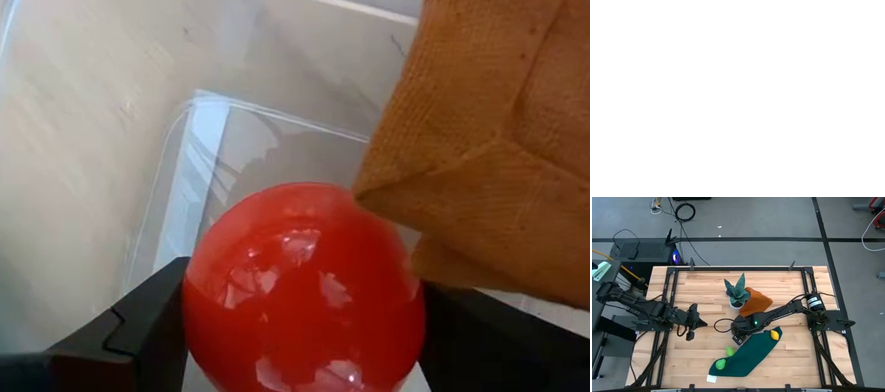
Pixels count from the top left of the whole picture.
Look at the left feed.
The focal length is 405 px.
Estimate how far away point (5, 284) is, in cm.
14.6
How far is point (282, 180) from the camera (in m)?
0.127
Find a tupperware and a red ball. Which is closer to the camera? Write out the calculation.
Tupperware: at (200, 113), depth ≈ 12.8 cm
Red ball: at (299, 310), depth ≈ 7.9 cm
Compare the depths: 7.9 < 12.8
Answer: red ball
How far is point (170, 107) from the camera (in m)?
0.130
